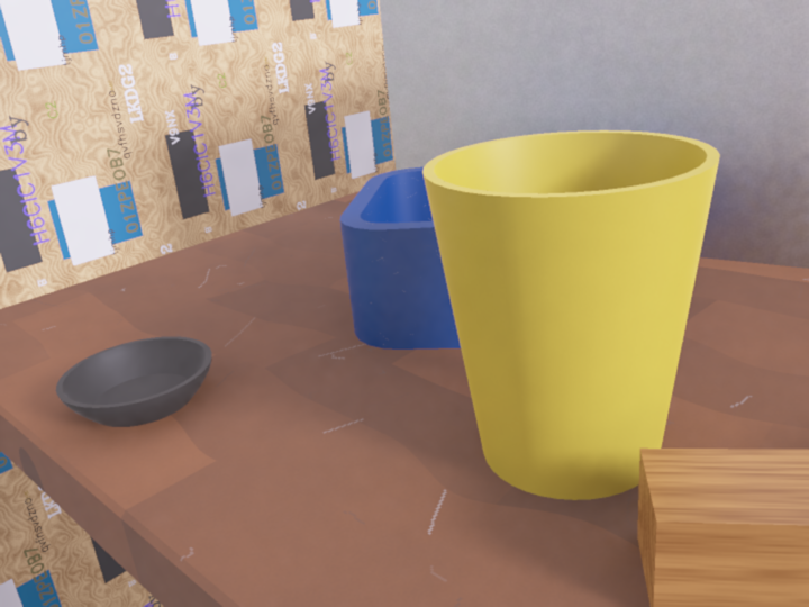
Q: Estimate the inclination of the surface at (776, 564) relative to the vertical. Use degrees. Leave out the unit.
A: 0
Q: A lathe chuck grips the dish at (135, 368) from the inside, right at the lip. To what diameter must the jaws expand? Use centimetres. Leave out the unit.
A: 5.4
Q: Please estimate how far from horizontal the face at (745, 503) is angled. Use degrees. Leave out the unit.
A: 0
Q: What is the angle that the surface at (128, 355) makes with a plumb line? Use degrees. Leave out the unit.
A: 30
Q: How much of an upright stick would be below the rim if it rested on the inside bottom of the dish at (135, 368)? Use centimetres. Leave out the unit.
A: 1.2
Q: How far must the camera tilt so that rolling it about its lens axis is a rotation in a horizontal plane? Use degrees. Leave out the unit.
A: 68
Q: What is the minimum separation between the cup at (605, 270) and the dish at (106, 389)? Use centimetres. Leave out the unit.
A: 10.7
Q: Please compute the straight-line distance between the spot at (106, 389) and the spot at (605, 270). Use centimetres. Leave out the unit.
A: 21.5
